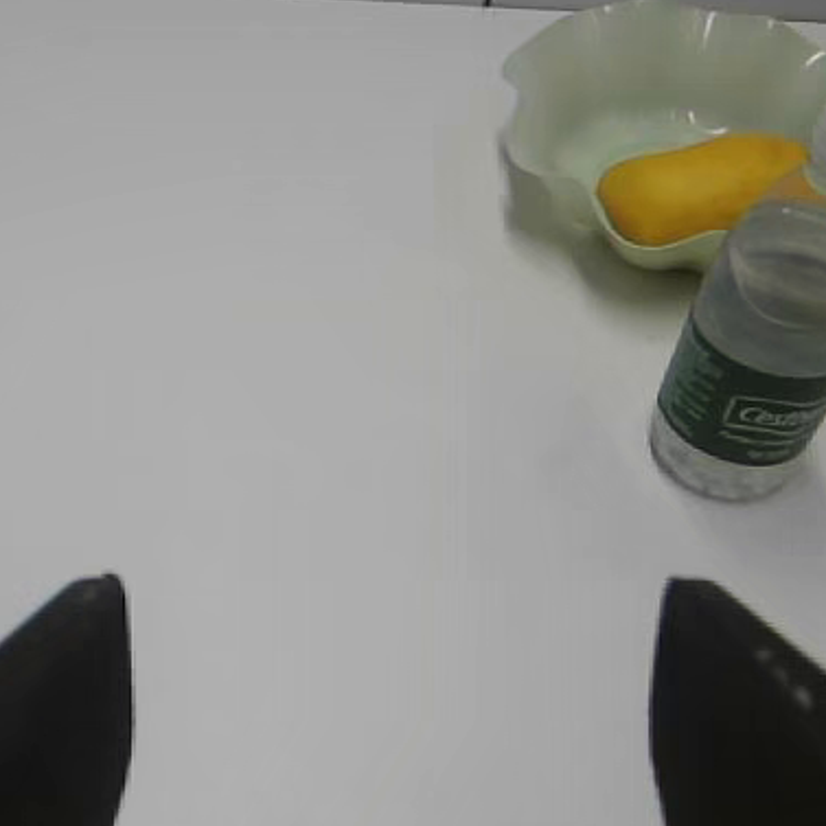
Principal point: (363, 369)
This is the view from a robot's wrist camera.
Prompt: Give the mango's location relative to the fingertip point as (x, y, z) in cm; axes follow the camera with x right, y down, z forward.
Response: [13.8, -11.0, 38.5]

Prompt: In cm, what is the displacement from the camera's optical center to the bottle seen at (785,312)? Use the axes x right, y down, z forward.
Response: [14.3, -1.8, 36.7]

